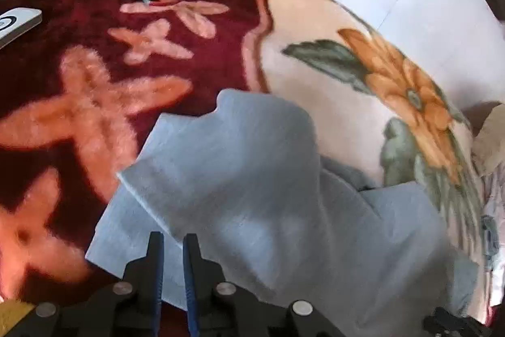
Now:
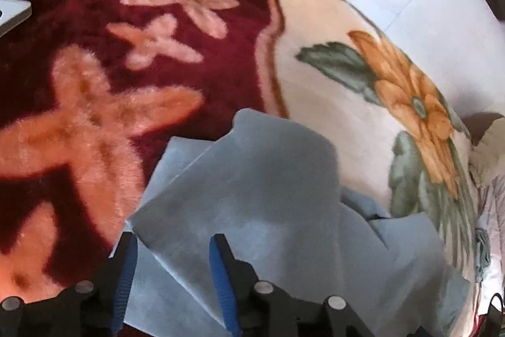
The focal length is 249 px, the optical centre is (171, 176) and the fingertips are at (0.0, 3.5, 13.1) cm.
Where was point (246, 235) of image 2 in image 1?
[230, 195]
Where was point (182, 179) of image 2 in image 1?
[169, 144]
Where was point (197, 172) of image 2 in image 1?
[183, 141]
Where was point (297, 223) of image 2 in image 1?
[279, 182]
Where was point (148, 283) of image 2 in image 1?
[137, 234]
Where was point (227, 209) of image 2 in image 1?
[211, 171]
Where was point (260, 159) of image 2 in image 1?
[240, 129]
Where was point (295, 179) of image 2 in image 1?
[274, 145]
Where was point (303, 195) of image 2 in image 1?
[282, 156]
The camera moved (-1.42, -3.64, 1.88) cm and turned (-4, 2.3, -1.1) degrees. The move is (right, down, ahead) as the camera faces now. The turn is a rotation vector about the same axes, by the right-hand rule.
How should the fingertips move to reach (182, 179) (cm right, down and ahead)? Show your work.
Match in image 1: (169, 144)
Lens distortion: small
Without the rotation = (169, 144) rotated by (4, -2.3, 1.1) degrees = (160, 126)
Shift in y = 126 - 179 = -53 px
Pixels from centre = 126 - 176 = -50 px
Depth = (focal length × move down - pixels from centre × move ahead) / shift = (249 × (-3.64) - (-50) × 1.88) / (-53) = (-906.36 - (-94)) / (-53) = -812.36 / (-53) = 15.3 cm
Right of the camera = (x - centre x) × depth / focal length = (182 - 171) × 15.3 / 249 = 0.7 cm
Down from the camera = (y - centre y) × depth / focal length = (179 - 176) × 15.3 / 249 = 0.2 cm
From the fingertips = (right, down, depth) - fingertips = (0.7, 0.2, 15.3) - (0.0, 3.5, 13.1) = (0.7, -3.3, 2.2) cm
If I closed now, would that point be between the fingertips? no
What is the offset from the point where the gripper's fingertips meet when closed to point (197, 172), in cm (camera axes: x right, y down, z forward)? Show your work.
Match in image 1: (183, 141)
Lens distortion: small
Without the rotation = (183, 141) rotated by (4, -2.3, 1.1) degrees = (174, 123)
Shift in y = 123 - 172 = -49 px
Pixels from centre = 123 - 176 = -53 px
Depth = (focal length × move down - pixels from centre × move ahead) / shift = (249 × (-3.64) - (-53) × 1.88) / (-49) = (-906.36 - (-99.64)) / (-49) = -806.72 / (-49) = 16.5 cm
Right of the camera = (x - centre x) × depth / focal length = (197 - 171) × 16.5 / 249 = 1.7 cm
Down from the camera = (y - centre y) × depth / focal length = (172 - 176) × 16.5 / 249 = -0.3 cm
From the fingertips = (right, down, depth) - fingertips = (1.7, -0.3, 16.5) - (0.0, 3.5, 13.1) = (1.7, -3.8, 3.4) cm
If I closed now, would that point be between the fingertips? no
